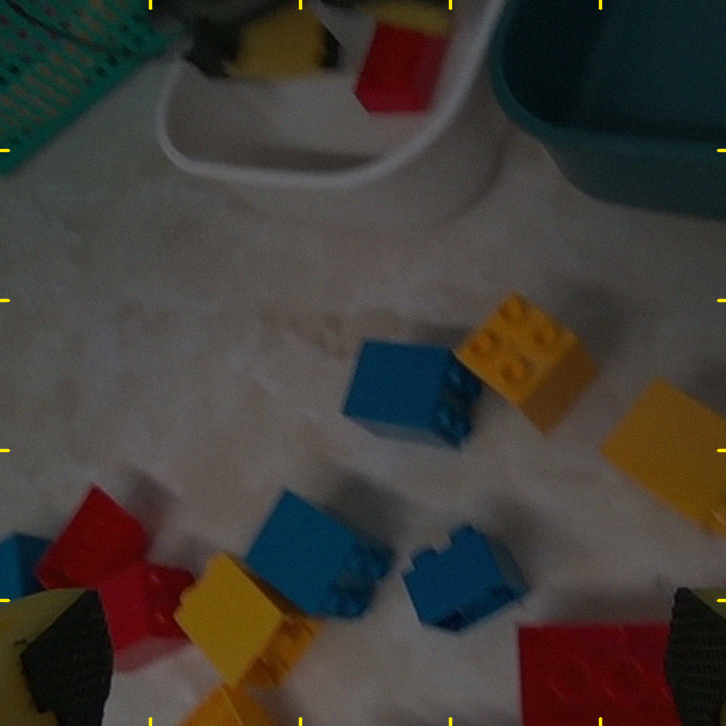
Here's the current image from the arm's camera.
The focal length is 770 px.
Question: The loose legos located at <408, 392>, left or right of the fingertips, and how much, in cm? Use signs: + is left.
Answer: -0.8

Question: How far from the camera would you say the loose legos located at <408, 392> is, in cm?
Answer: 28.5

